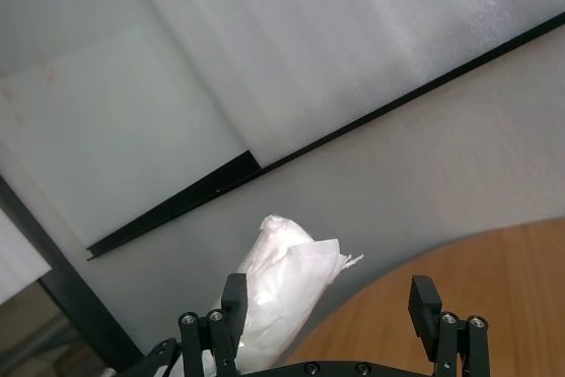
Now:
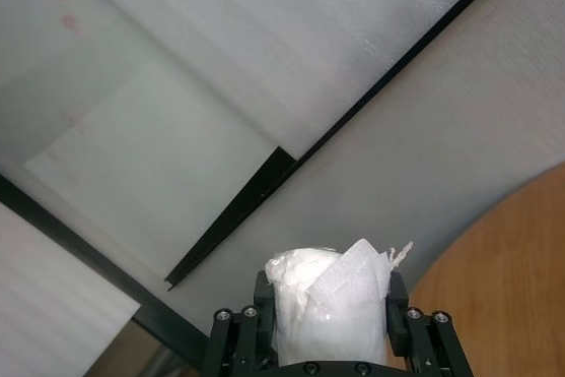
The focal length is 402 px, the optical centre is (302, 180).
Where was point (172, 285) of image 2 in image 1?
[94, 255]
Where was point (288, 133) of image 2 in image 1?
[261, 141]
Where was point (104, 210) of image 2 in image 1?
[45, 162]
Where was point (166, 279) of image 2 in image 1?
[89, 249]
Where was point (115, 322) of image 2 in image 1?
[18, 279]
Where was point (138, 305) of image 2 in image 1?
[49, 267]
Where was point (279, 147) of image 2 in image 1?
[248, 151]
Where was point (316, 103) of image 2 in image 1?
[296, 122]
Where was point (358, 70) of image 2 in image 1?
[341, 106]
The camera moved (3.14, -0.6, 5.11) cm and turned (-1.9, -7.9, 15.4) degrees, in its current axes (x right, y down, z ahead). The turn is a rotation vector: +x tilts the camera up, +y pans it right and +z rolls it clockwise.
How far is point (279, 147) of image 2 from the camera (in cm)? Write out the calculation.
In image 1: (248, 151)
Lens distortion: small
Corrected for the turn = (248, 151) rotated by (1.9, 7.9, -15.4) degrees = (296, 146)
Parallax in x = 296 − 279 = 17 px
Pixels from centre = 296 − 302 = -6 px
Depth = (focal length × move right − pixels from centre × move ahead) / parallax = (402 × 3.14 − (-6) × 5.11) / 17 = (1262.28 − (-30.66)) / 17 = 1292.94 / 17 = 76.1 cm
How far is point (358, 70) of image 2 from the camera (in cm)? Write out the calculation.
In image 1: (341, 106)
Lens distortion: small
Corrected for the turn = (341, 106) rotated by (1.9, 7.9, -15.4) degrees = (374, 75)
Parallax in x = 374 − 358 = 16 px
Pixels from centre = 374 − 302 = 72 px
Depth = (focal length × move right − pixels from centre × move ahead) / parallax = (402 × 3.14 − 72 × 5.11) / 16 = (1262.28 − 367.92) / 16 = 894.36 / 16 = 55.9 cm
